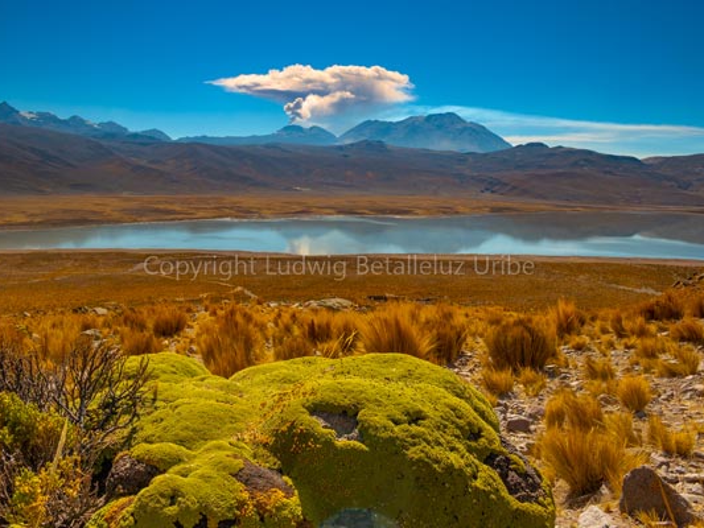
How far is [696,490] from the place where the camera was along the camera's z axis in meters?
3.56

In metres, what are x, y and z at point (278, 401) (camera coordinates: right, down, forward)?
(-0.44, 0.82, 2.97)

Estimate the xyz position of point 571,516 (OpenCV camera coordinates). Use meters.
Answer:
(1.49, 1.72, 3.45)

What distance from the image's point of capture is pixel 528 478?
2.88 metres

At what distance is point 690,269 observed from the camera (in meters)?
41.4

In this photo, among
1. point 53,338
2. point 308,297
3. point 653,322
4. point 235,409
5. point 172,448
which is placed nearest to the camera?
point 172,448

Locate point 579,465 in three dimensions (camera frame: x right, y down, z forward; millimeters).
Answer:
(1675, 1488, 3752)

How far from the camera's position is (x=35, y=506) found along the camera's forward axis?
6.60 ft

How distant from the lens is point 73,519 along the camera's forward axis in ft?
7.22

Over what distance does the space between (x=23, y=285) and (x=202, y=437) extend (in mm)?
35601

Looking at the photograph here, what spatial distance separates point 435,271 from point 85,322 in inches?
1271

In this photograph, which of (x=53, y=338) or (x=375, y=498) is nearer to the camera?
(x=375, y=498)

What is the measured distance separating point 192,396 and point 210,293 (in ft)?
78.6

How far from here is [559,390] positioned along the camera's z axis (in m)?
5.90

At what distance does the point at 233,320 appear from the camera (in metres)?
8.35

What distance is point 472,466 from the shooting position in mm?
2702

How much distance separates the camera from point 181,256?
4723 cm

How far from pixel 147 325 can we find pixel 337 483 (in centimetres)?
808

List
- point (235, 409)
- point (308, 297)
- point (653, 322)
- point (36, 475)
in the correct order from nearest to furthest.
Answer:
point (36, 475)
point (235, 409)
point (653, 322)
point (308, 297)

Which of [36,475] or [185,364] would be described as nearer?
[36,475]

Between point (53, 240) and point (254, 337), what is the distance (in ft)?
213

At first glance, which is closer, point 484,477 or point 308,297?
point 484,477

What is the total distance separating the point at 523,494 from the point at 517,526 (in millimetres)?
200
